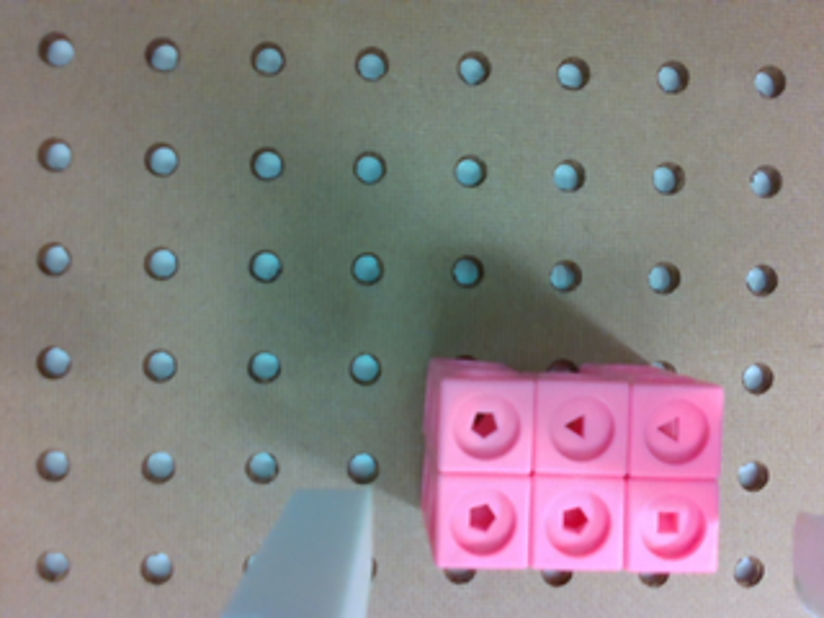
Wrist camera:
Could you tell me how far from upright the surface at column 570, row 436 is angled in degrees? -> 83
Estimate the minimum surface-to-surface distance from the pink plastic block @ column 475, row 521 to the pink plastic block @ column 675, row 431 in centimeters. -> 2.1
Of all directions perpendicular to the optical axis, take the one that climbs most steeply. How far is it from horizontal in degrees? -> 4
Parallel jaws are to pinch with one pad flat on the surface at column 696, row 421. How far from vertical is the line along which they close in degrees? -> 19
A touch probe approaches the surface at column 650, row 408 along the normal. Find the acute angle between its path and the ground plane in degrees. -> 79
